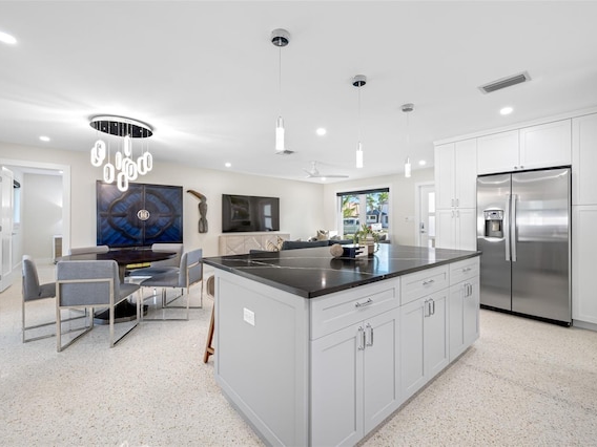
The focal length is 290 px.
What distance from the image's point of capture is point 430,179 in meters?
6.73

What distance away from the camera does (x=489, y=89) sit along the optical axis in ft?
8.71

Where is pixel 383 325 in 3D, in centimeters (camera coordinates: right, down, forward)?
(48, 58, 160)

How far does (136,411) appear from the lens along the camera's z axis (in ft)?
6.06

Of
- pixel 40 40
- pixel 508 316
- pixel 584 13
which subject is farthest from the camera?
pixel 508 316

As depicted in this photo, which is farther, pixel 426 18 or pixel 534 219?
pixel 534 219

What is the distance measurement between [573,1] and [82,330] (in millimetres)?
4868

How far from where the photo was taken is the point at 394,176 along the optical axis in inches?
296

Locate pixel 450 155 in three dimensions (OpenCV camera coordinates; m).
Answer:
(2.25, -1.00, 4.15)

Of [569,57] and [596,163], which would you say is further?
[596,163]

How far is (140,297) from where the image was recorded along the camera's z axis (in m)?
3.34

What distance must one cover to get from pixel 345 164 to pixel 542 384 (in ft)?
16.1

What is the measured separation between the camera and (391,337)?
1655 millimetres

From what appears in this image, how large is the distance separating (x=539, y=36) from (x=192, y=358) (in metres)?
3.60

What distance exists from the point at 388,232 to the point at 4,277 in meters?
8.04

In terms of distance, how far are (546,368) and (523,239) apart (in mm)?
1654

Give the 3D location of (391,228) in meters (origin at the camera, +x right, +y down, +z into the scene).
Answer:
(2.53, 0.13, 7.66)

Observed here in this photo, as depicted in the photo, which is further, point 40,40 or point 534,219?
point 534,219

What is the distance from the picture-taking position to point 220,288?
1.95 m

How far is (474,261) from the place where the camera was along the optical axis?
2.60 m

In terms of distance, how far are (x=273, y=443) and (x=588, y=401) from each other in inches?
84.3

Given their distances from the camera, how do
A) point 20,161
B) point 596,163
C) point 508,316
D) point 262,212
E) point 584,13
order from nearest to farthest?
1. point 584,13
2. point 596,163
3. point 508,316
4. point 20,161
5. point 262,212

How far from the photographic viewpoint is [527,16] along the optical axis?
5.61ft
